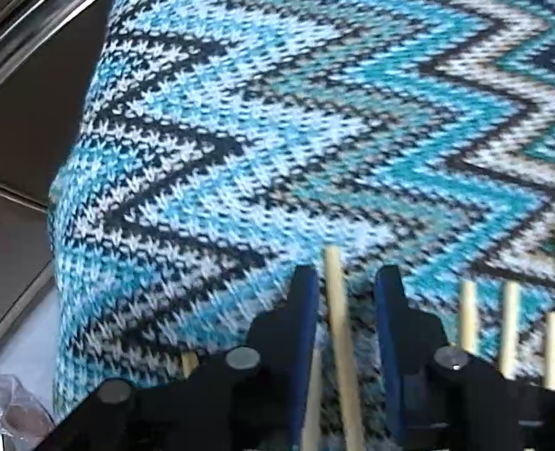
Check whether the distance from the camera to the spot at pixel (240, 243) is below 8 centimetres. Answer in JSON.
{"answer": false}
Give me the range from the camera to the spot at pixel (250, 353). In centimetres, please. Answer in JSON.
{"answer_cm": 8.6}
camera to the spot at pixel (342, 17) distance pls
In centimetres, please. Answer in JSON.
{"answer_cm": 14.9}
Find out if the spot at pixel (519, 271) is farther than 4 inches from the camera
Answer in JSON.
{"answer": true}
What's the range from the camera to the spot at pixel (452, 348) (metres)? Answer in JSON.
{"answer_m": 0.081}
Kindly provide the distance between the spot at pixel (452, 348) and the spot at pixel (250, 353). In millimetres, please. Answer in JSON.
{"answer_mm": 42}
